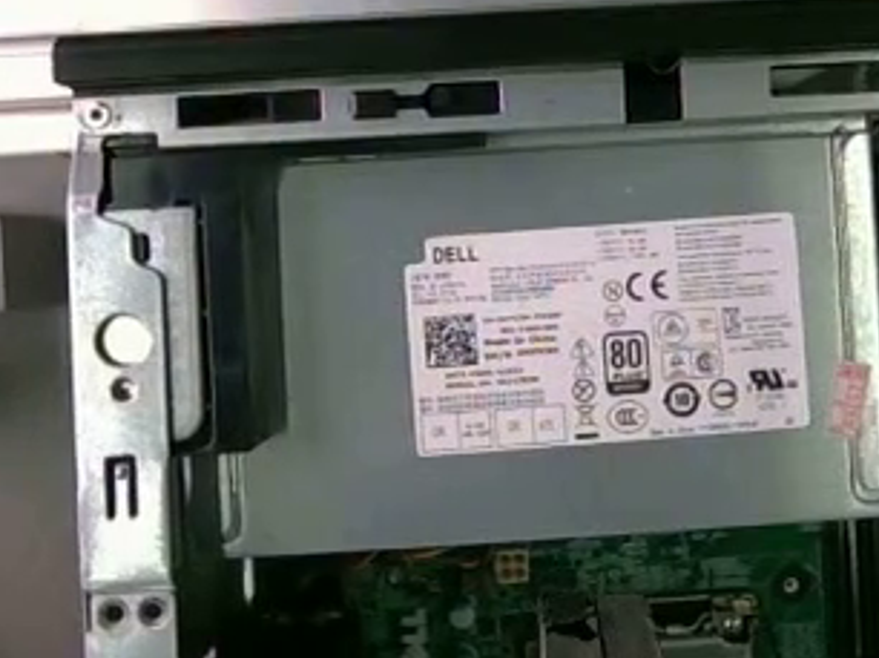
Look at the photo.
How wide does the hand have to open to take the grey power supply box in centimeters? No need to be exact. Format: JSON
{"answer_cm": 8}
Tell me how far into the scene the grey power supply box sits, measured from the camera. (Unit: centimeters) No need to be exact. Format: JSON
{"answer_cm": 22}
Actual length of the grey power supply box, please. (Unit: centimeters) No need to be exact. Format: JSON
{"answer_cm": 12}
